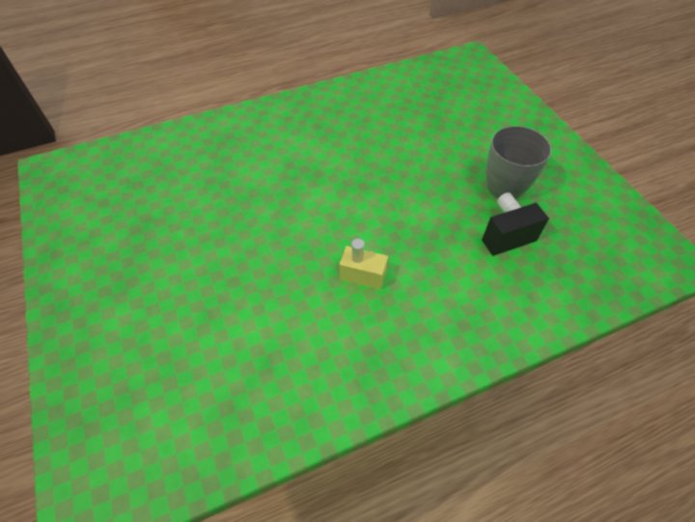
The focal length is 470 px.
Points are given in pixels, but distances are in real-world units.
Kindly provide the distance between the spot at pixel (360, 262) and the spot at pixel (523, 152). around 35 cm
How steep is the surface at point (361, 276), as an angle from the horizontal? around 90 deg
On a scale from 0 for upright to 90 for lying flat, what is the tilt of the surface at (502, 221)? around 89 deg
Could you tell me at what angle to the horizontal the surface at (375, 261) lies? around 0 deg
